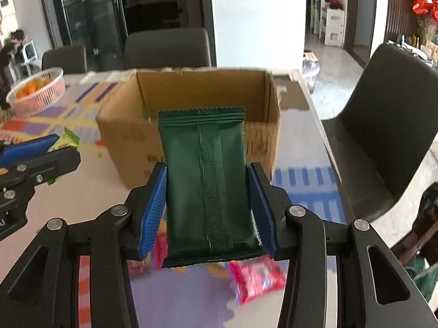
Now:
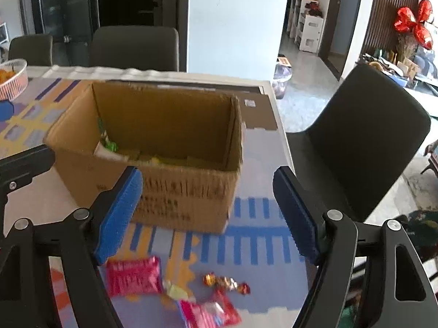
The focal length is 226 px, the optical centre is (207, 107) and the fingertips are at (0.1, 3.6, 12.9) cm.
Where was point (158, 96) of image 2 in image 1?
[199, 76]
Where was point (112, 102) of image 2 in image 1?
[157, 86]
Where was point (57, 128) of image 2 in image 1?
[108, 109]
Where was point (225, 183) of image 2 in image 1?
[267, 136]
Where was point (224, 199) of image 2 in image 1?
[267, 154]
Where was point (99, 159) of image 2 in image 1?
[152, 127]
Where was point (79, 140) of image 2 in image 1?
[129, 116]
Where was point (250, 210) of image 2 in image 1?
[291, 178]
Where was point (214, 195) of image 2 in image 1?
[258, 151]
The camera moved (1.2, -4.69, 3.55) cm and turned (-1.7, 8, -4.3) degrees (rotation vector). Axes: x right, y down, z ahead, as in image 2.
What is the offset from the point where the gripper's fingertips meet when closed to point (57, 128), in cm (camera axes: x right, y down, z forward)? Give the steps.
Match in image 1: (108, 109)
Lens distortion: too large to triangulate
Estimated depth ≈ 24.3 cm
Right of the camera ≈ -19.3 cm
Down from the camera ≈ 2.6 cm
Offset = (right, down, depth) - fingertips = (-19.3, 2.6, 24.3) - (0.1, 3.6, 12.9) = (-19.4, -1.0, 11.4) cm
Would closing now pinch that exact spot? no
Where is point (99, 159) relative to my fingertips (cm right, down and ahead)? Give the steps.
Match in image 1: (152, 127)
Lens distortion: too large to triangulate
Estimated depth ≈ 20.9 cm
Right of the camera ≈ -11.2 cm
Down from the camera ≈ 5.3 cm
Offset = (right, down, depth) - fingertips = (-11.2, 5.3, 20.9) - (0.1, 3.6, 12.9) = (-11.3, 1.7, 8.0) cm
Would closing now pinch that exact spot? no
